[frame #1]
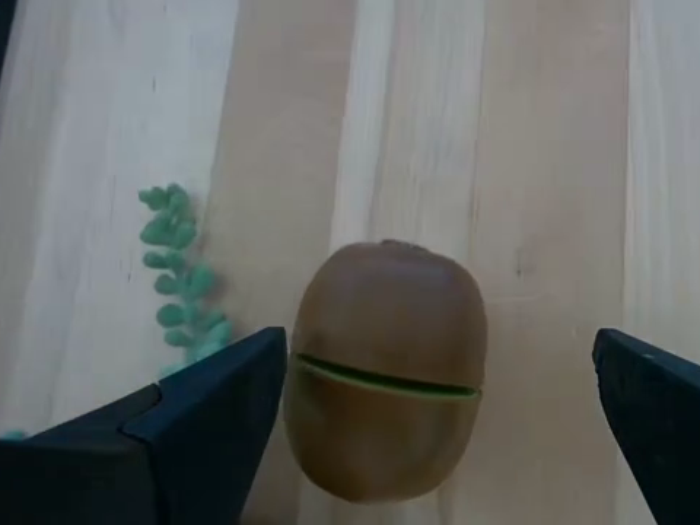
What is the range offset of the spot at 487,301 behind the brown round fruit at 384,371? 4.0 centimeters
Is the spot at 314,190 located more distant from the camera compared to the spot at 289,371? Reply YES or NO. YES
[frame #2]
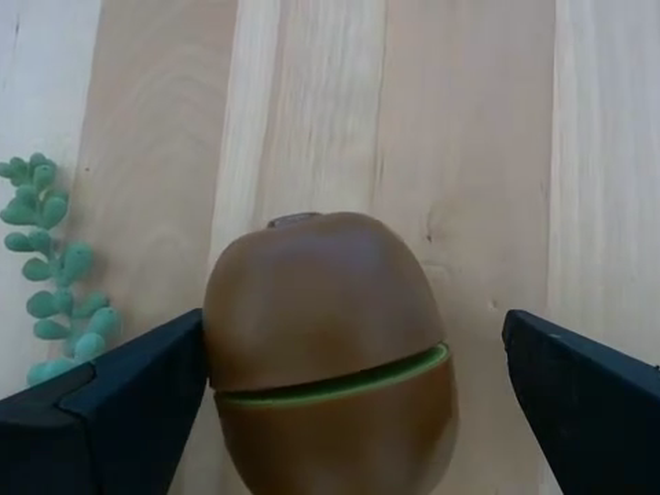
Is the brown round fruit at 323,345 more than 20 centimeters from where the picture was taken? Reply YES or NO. NO
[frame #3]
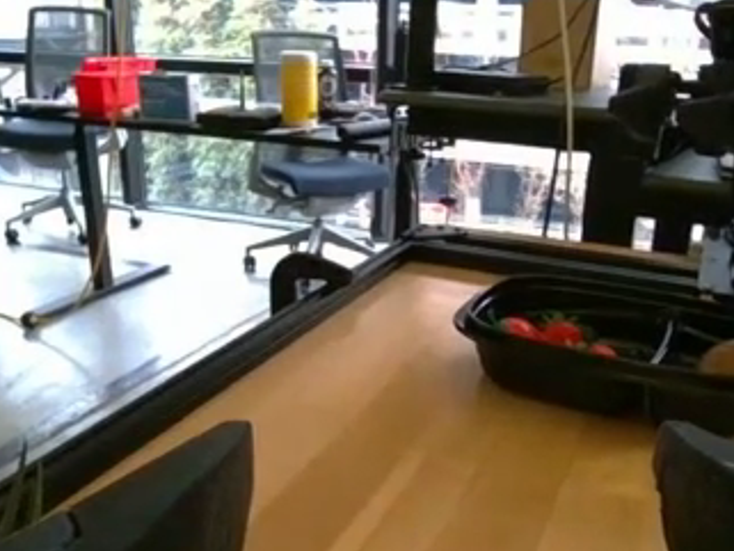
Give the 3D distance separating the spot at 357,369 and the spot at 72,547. 49.8 centimeters
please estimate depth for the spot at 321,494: 40.3 centimeters
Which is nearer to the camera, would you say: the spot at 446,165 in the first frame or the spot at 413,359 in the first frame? the spot at 413,359 in the first frame
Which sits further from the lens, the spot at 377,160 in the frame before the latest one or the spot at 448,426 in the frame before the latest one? the spot at 377,160 in the frame before the latest one
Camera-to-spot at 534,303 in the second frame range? 11.9 centimeters
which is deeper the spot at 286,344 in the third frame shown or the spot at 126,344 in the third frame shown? the spot at 126,344 in the third frame shown
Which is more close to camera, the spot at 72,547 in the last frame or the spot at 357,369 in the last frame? the spot at 72,547 in the last frame
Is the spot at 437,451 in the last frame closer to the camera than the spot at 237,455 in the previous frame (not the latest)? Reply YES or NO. NO
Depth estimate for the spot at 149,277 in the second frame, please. 13.4 centimeters
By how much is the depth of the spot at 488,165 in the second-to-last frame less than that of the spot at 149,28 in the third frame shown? 340.7 centimeters
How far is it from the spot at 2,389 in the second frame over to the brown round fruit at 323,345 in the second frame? 11.4 centimeters
